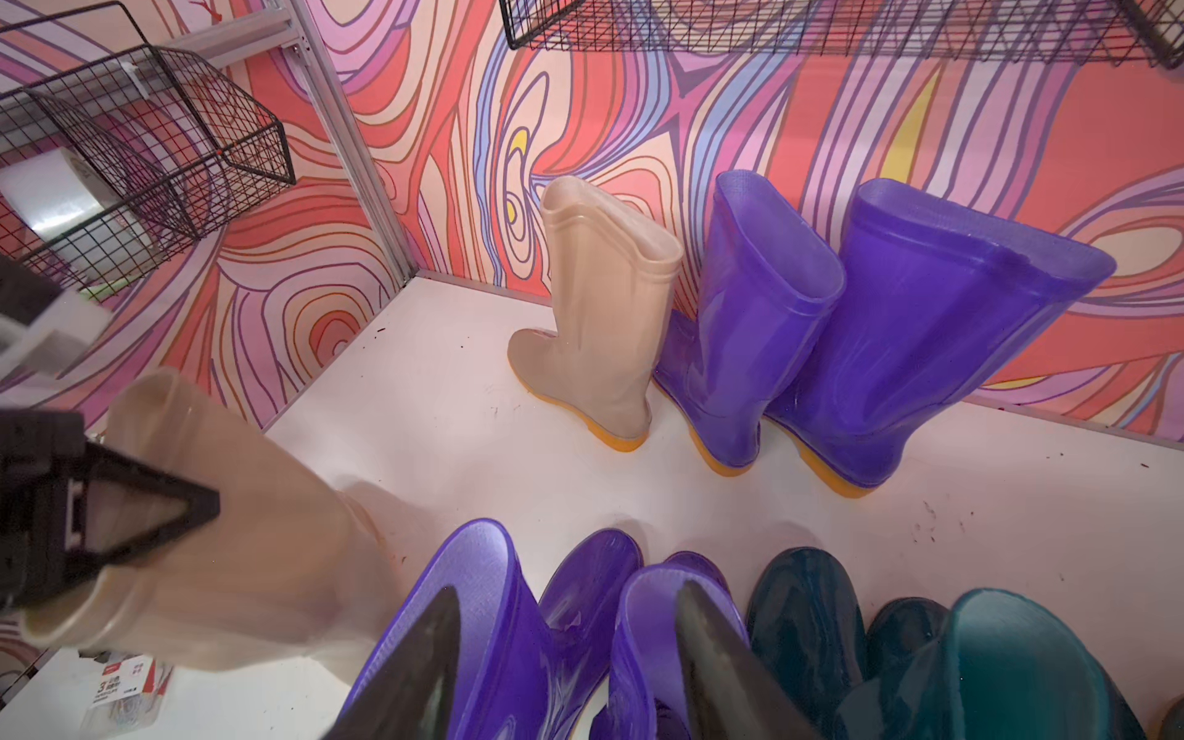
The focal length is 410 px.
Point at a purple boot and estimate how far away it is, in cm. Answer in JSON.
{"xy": [729, 361], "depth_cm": 36.5}
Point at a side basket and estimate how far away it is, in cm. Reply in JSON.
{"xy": [174, 152], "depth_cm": 48.5}
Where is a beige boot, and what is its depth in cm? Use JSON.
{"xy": [586, 368], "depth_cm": 45.4}
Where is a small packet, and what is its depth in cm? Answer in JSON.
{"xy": [133, 682], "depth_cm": 38.9}
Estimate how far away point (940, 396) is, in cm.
32.6
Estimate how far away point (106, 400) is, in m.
0.49
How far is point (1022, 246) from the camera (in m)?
0.27
